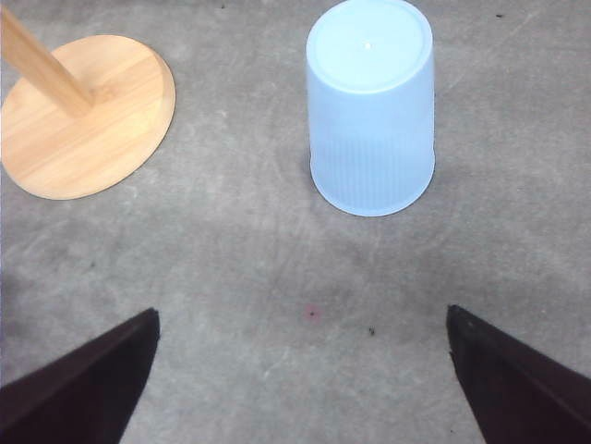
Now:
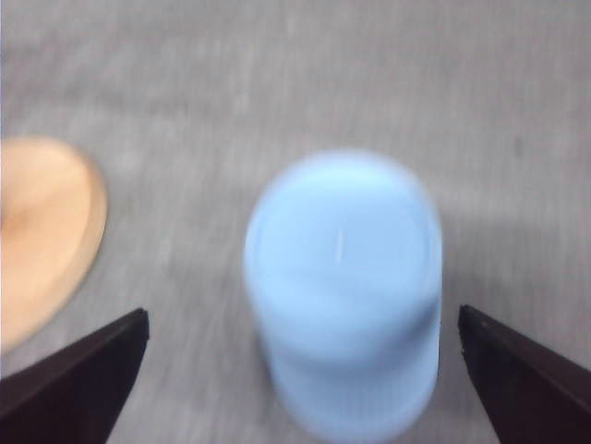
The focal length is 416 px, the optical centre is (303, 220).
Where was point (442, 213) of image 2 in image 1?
[436, 65]
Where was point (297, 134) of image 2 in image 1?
[317, 17]
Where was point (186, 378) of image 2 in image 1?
[254, 191]
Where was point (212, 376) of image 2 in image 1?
[272, 188]
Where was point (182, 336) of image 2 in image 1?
[246, 166]
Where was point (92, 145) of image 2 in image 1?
[149, 41]
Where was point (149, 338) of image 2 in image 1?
on the gripper
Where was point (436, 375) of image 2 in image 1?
[432, 170]
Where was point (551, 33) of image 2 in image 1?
out of view
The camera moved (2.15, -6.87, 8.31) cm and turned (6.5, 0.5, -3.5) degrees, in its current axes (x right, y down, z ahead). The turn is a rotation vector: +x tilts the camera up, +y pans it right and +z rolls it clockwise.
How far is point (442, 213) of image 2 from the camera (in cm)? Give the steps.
Match in image 1: (436, 65)
Lens distortion: small
With the camera's turn undone = (436, 65) rotated by (-6.5, -0.5, 3.5) degrees = (435, 125)
Disparity in y = 125 - 213 = -88 px
Pixels from centre = 125 - 220 = -95 px
Depth = (focal length * move down - pixels from centre * move ahead) / disparity = (416 * (-6.87) - (-95) * 8.31) / (-88) = (-2857.92 - (-789.45)) / (-88) = -2068.47 / (-88) = 23.5 cm
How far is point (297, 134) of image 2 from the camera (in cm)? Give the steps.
Match in image 1: (317, 17)
Lens distortion: small
With the camera's turn undone = (317, 17) rotated by (-6.5, -0.5, 3.5) degrees = (323, 74)
Disparity in y = 74 - 134 = -60 px
Pixels from centre = 74 - 220 = -146 px
Depth = (focal length * move down - pixels from centre * move ahead) / disparity = (416 * (-6.87) - (-146) * 8.31) / (-60) = (-2857.92 - (-1213.26)) / (-60) = -1644.66 / (-60) = 27.4 cm
